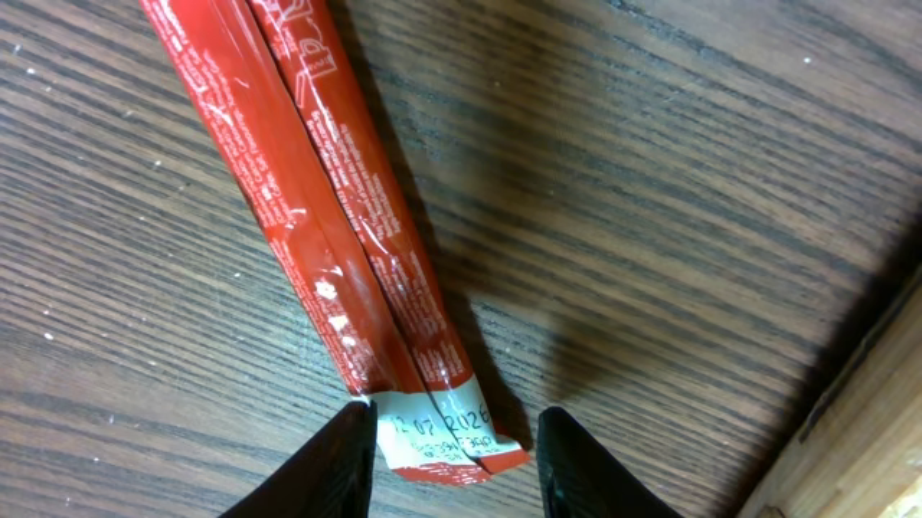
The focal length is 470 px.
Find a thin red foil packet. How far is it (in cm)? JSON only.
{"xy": [280, 105], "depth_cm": 7.7}
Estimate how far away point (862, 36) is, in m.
0.070
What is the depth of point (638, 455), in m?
0.107
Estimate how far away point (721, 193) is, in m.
0.082
